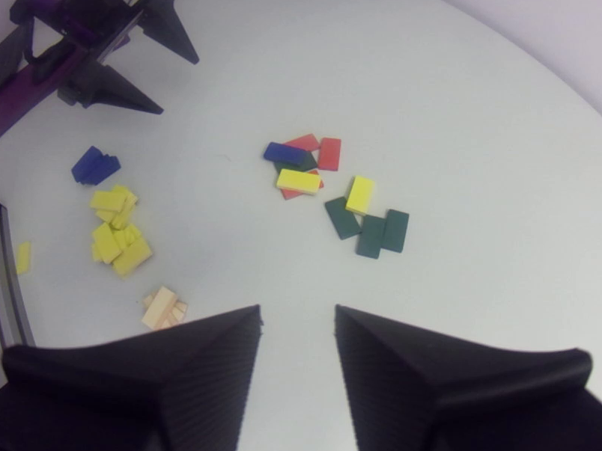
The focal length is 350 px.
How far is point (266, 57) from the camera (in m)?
0.464
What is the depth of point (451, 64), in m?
0.447
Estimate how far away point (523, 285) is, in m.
0.295
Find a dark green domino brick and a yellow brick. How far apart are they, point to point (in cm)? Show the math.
Dark green domino brick: at (343, 217), depth ≈ 33.3 cm
Yellow brick: at (300, 182), depth ≈ 34.5 cm
Gap across the image ≈ 5.5 cm
Depth gap = 34.5 - 33.3 = 1.2 cm
Distance = √(gap across the image² + depth gap²) = √(5.5² + 1.2²) = 5.6 cm
